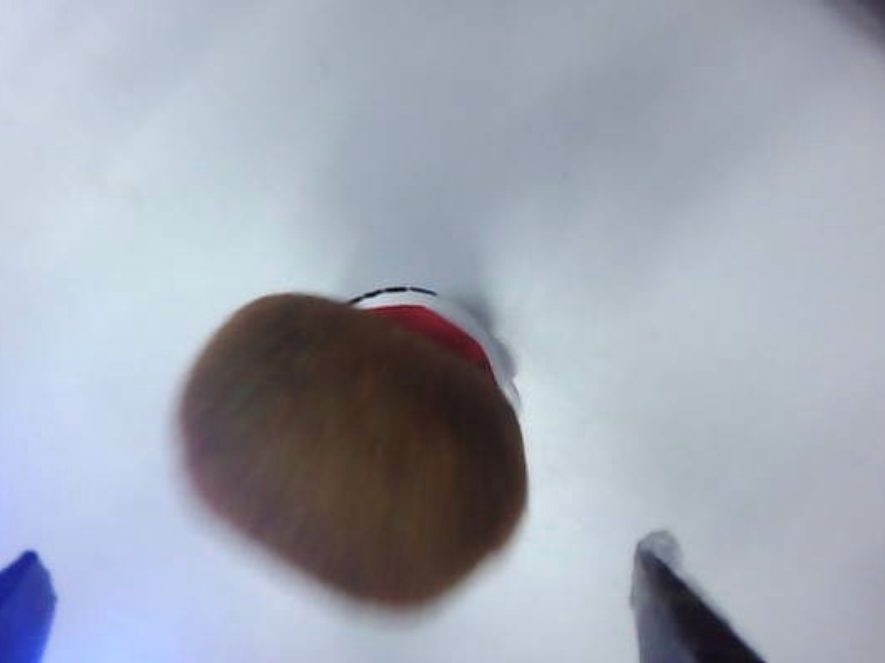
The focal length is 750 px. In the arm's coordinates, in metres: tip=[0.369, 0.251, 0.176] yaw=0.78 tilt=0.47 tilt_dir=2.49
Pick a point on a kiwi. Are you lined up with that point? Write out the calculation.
Kiwi: at (352, 448)
Where the gripper would land: (374, 461)
Offset right in the picture ≈ -0.004 m
Offset up in the picture ≈ 0.002 m
Picture right, in the arm's axes = (cos(yaw), sin(yaw)) = (cos(0.78), sin(0.78)) = (0.711, 0.703)
Picture up, in the arm's axes = (-sin(yaw), cos(yaw)) = (-0.703, 0.711)
Move = offset right * picture right + offset up * picture up = -0.004 * (0.711, 0.703) + 0.002 * (-0.703, 0.711) = (-0.004, -0.001) m
Target = tip + move = (0.369, 0.251) + (-0.004, -0.001) = (0.365, 0.250) m
Length of the move = sqrt((-0.004)^2 + (-0.001)^2) = 0.004 m
Lined up (within 0.02 m)? 0.004 < 0.02, so yes
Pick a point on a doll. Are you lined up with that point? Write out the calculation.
Doll: at (441, 324)
Where the gripper would land: (374, 461)
Offset right in the picture ≈ 0.009 m
Offset up in the picture ≈ 0.013 m
Picture right, in the arm's axes = (cos(yaw), sin(yaw)) = (cos(0.78), sin(0.78)) = (0.711, 0.703)
Picture up, in the arm's axes = (-sin(yaw), cos(yaw)) = (-0.703, 0.711)
Move = offset right * picture right + offset up * picture up = 0.009 * (0.711, 0.703) + 0.013 * (-0.703, 0.711) = (-0.003, 0.016) m
Target = tip + move = (0.369, 0.251) + (-0.003, 0.016) = (0.366, 0.267) m
Length of the move = sqrt((-0.003)^2 + 0.016^2) = 0.016 m
Lined up (within 0.02 m)? 0.016 < 0.02, so yes
